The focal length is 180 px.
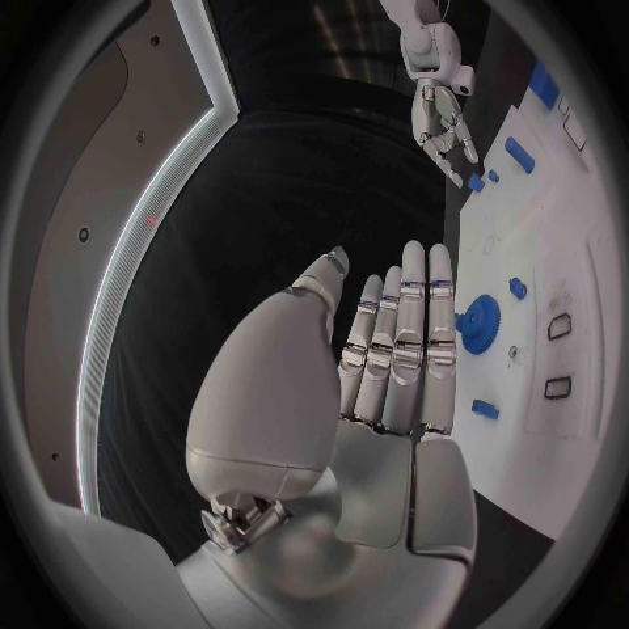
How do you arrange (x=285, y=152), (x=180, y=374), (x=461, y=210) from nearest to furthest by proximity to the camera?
(x=461, y=210) → (x=180, y=374) → (x=285, y=152)

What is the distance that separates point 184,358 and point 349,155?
103.4 centimetres

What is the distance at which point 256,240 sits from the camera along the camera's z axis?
2.204ft

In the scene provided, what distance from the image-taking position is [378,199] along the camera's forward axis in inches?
25.25

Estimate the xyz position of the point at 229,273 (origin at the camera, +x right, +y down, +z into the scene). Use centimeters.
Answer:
(-34.9, -13.8, 65.5)

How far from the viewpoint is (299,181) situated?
0.714m

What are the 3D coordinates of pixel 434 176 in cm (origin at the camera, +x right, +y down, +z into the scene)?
(55.7, -53.5, 63.8)

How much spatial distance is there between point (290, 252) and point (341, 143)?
0.575 m

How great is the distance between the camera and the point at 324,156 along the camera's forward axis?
2.409ft

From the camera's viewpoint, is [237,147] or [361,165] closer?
[361,165]

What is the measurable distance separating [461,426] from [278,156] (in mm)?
1068

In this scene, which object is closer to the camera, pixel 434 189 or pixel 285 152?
pixel 434 189

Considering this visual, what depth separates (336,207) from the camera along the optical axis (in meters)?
0.657

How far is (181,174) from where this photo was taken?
0.878 metres

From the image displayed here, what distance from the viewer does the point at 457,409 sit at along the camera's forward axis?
167mm

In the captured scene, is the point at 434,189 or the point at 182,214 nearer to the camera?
the point at 434,189

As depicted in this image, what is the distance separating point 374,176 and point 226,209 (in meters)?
0.706

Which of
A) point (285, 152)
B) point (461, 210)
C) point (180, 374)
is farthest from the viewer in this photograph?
point (285, 152)

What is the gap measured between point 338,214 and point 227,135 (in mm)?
1127

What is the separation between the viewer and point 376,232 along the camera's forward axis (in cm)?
61.2

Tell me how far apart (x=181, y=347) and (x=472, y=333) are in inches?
34.40

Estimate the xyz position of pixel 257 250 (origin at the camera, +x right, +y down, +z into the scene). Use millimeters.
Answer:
(-235, -206, 660)

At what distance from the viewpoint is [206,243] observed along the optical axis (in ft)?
2.355
